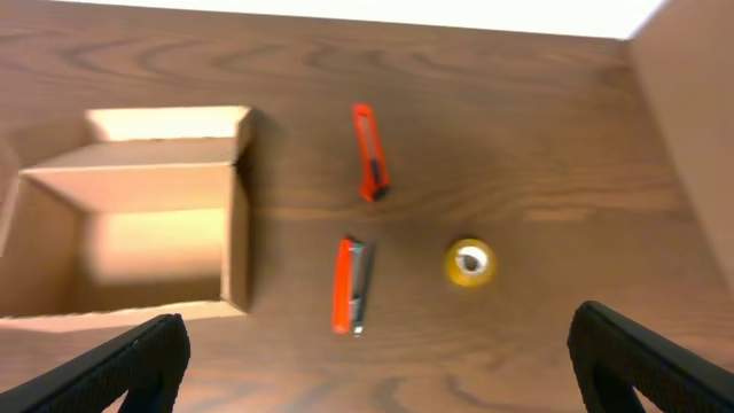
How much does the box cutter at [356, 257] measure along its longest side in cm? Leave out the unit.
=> 10
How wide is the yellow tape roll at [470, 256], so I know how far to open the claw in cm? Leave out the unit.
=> 6
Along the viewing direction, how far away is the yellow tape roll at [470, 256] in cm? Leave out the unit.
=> 46
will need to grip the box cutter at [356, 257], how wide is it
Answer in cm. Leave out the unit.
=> 4
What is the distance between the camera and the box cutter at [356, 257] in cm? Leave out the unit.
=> 45
